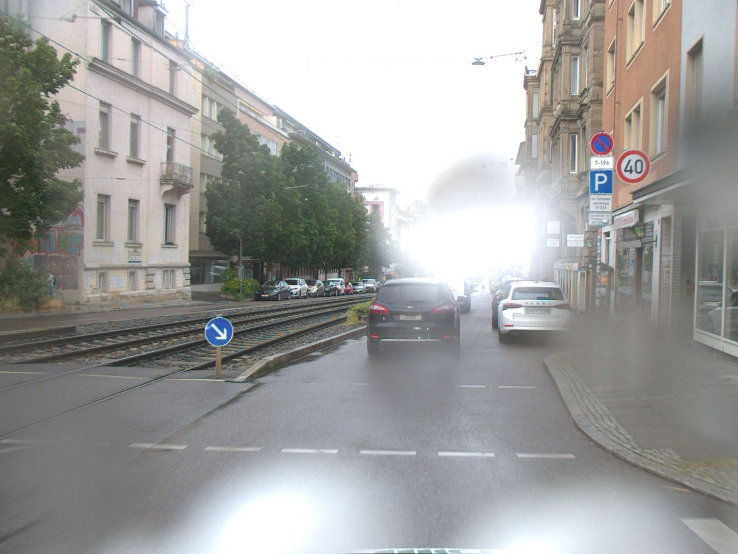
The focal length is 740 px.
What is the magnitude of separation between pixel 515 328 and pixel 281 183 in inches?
1794

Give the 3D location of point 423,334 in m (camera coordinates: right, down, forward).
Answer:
(0.98, 0.99, 13.38)

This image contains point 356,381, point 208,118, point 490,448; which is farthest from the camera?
point 208,118

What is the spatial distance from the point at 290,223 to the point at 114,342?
144ft

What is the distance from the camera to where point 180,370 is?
537 inches

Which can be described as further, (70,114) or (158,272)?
(158,272)

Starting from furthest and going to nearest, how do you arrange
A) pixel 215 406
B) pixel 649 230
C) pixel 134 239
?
pixel 134 239 → pixel 649 230 → pixel 215 406

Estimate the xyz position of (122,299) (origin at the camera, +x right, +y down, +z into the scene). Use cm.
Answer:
(-1259, 109, 3852)

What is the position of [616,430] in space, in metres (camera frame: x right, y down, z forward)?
(2.43, 1.44, 7.23)

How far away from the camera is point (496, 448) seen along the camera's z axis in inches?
268

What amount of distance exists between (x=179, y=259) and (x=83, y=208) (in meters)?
10.5

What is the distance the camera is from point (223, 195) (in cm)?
5631

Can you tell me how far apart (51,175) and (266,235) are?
37.1 meters

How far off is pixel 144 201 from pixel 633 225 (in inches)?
1117

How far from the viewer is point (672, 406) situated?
26.8ft

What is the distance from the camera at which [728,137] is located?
42.7ft

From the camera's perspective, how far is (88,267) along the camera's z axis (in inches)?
1398

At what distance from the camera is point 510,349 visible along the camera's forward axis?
17098 millimetres

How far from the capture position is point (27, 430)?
7725 millimetres

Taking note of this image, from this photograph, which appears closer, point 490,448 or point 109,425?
point 490,448

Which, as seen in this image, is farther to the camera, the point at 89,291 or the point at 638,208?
the point at 89,291

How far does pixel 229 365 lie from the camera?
14.0 metres

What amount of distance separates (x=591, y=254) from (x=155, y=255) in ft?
78.9
